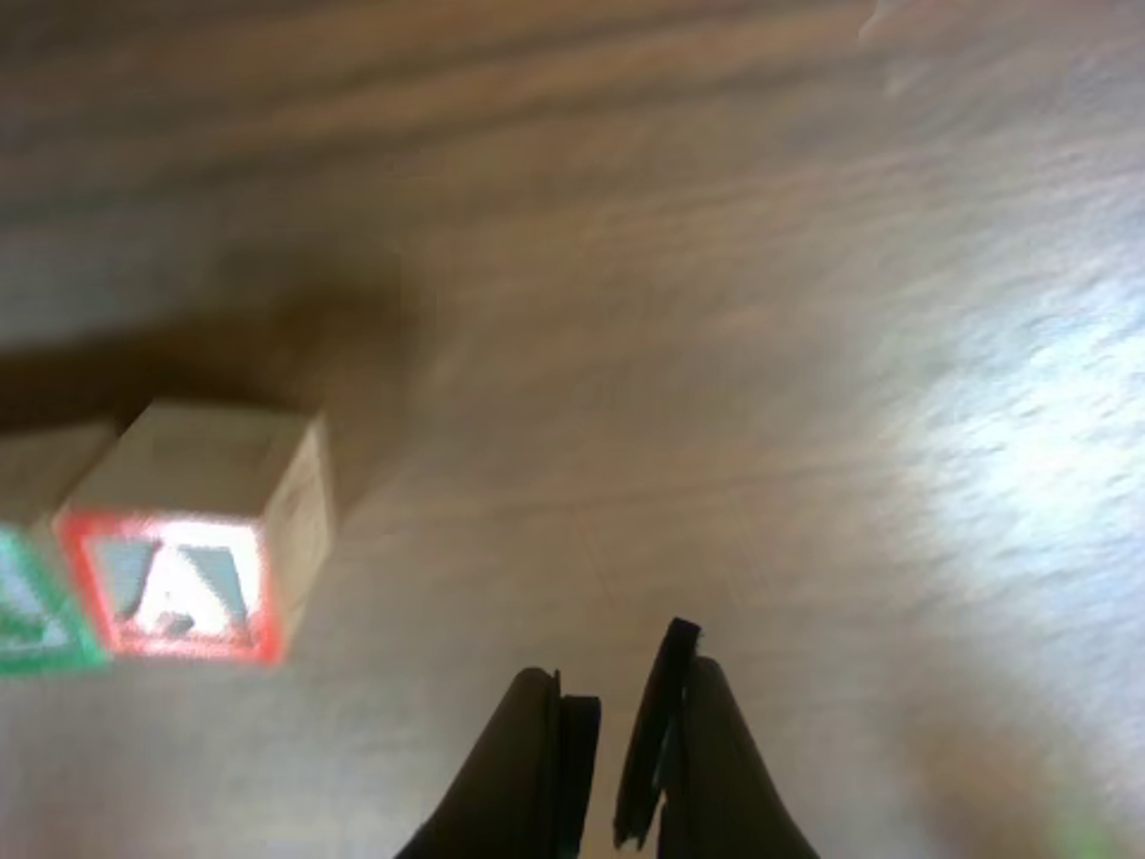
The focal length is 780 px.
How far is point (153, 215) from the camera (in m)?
0.12
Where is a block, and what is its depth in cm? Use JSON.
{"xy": [194, 521], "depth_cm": 11.4}
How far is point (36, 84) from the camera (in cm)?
10.9
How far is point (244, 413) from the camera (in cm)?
13.7
